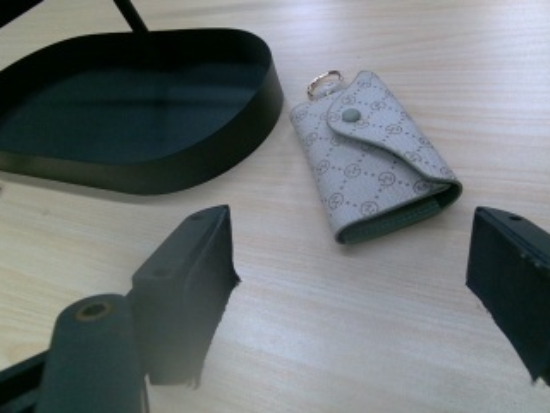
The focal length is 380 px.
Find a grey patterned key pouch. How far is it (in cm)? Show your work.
Position in the image: (387, 184)
Endpoints: (313, 169), (418, 130)
Size in the image = sqrt((418 - 313)^2 + (169 - 130)^2) = 112 px
Real size ≈ 5.8 cm
Distance from the camera = focal length * real size / size in the image = 380 * 5.8 / 112 = 19.7 cm
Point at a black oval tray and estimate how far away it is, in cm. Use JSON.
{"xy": [126, 112], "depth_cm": 31.1}
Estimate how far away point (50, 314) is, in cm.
20.0
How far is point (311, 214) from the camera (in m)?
0.206
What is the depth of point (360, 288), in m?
0.174
